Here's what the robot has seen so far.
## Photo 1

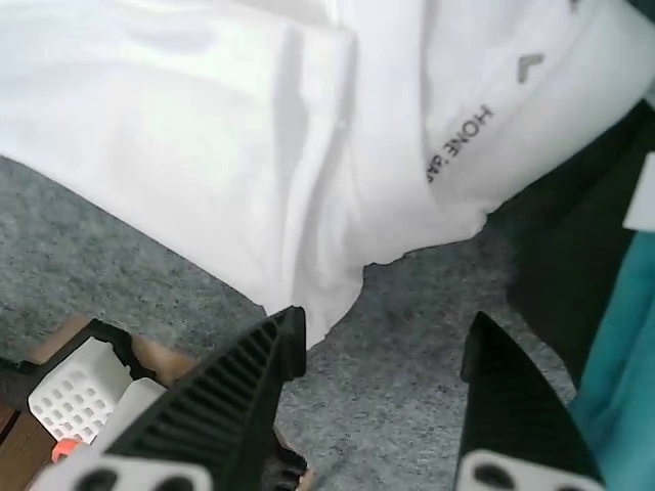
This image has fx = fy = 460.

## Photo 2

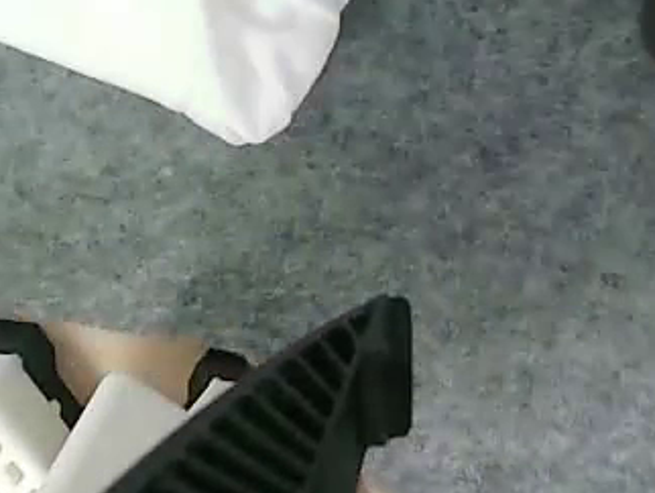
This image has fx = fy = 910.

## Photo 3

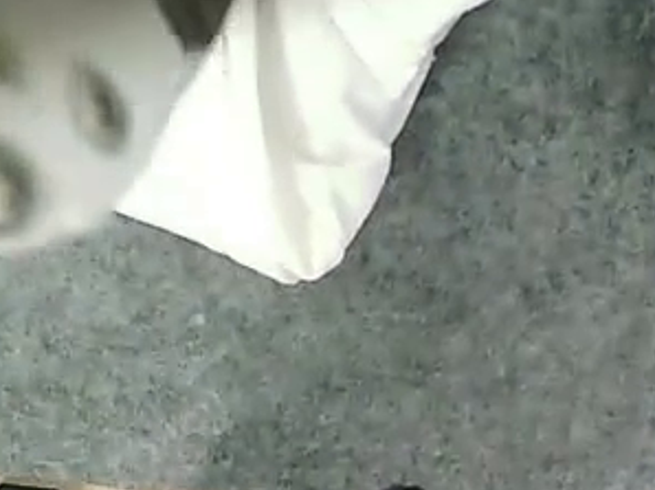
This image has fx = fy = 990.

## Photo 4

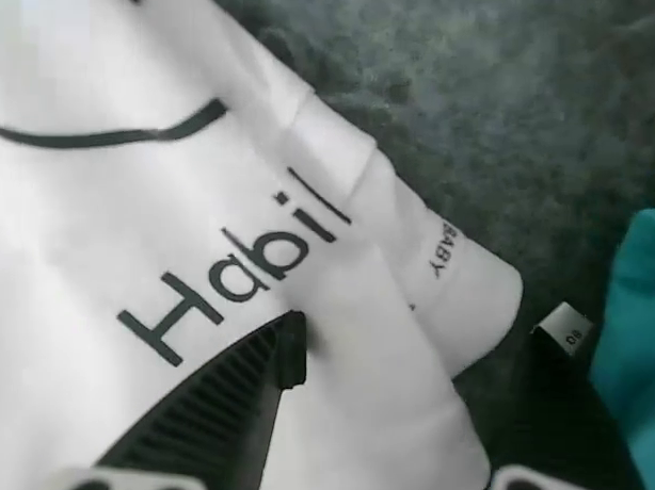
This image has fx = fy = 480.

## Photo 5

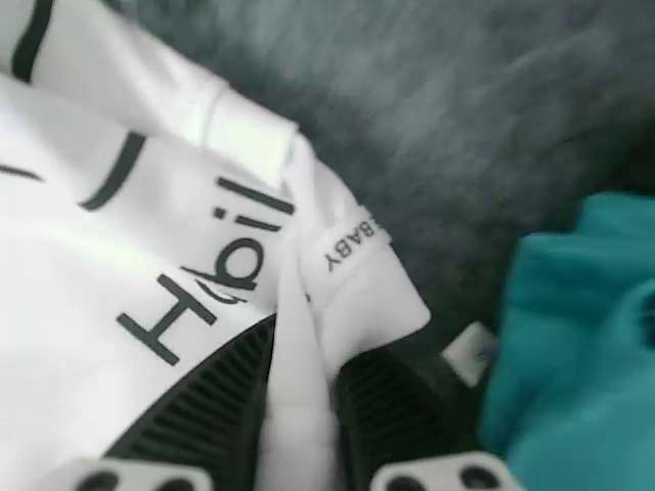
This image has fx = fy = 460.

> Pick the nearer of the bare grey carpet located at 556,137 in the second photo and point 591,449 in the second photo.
The bare grey carpet located at 556,137 in the second photo
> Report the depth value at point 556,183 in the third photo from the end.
18.8 centimetres
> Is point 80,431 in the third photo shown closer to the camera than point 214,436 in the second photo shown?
No
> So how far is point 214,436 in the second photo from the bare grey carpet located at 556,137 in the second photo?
11.0 centimetres
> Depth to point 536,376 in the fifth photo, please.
11.1 centimetres
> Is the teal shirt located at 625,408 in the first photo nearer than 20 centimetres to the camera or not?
Yes
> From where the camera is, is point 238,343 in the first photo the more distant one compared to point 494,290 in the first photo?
No
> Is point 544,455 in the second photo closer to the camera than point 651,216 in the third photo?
No
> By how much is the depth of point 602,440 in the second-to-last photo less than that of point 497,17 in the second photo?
9.4 centimetres
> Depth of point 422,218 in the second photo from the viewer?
20.0 centimetres
